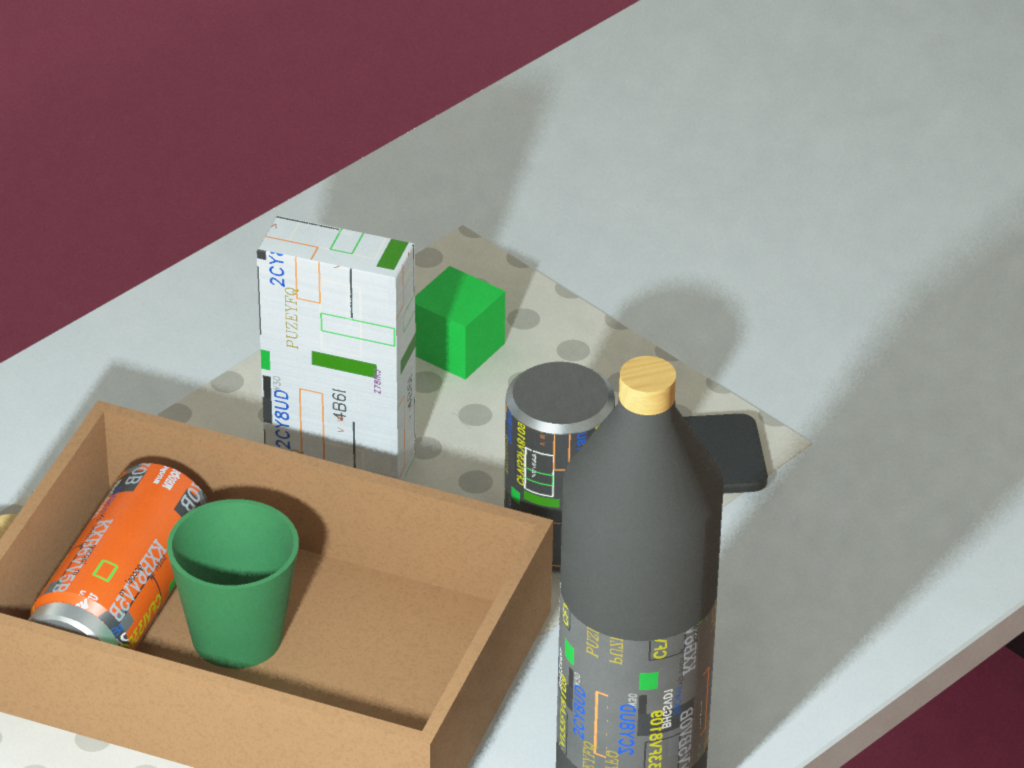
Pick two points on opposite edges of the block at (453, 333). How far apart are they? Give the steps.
Real size ~ 6.3 cm
Edge pixels: (438, 366), (478, 279)
Size in the image = sqrt((478 - 438)**2 + (366 - 279)**2) = 96 px
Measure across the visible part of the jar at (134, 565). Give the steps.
Real size ~ 6.4 cm
Edge pixels: (82, 532), (172, 589)
Size in the image = sqrt((172 - 82)**2 + (589 - 532)**2) = 107 px
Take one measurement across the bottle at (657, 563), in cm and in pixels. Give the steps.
Real size ~ 8.6 cm
Edge pixels: (561, 560), (718, 565)
Size in the image = sqrt((718 - 561)**2 + (565 - 560)**2) = 157 px
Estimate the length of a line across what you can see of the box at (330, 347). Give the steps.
Real size ~ 9.6 cm
Edge pixels: (260, 348), (414, 347)
Size in the image = sqrt((414 - 260)**2 + (348 - 347)**2) = 154 px
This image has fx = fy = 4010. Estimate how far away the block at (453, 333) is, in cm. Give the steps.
Depth = focal length * real size / size in the image = 4010 * 6.3 / 96 = 263.2 cm
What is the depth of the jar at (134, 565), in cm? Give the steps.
Depth = focal length * real size / size in the image = 4010 * 6.4 / 107 = 239.9 cm
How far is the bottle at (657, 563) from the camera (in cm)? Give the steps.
Depth = focal length * real size / size in the image = 4010 * 8.6 / 157 = 219.7 cm
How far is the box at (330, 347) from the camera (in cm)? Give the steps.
Depth = focal length * real size / size in the image = 4010 * 9.6 / 154 = 250.0 cm
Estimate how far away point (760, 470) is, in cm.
253.7
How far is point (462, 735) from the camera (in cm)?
232.2
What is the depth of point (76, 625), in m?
2.347
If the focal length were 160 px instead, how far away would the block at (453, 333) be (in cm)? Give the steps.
Depth = focal length * real size / size in the image = 160 * 6.3 / 96 = 10.5 cm
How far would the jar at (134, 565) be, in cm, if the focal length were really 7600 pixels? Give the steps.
Depth = focal length * real size / size in the image = 7600 * 6.4 / 107 = 454.6 cm
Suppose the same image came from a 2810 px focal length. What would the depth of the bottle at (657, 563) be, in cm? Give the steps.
Depth = focal length * real size / size in the image = 2810 * 8.6 / 157 = 153.9 cm
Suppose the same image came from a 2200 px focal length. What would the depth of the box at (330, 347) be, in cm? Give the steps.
Depth = focal length * real size / size in the image = 2200 * 9.6 / 154 = 137.1 cm
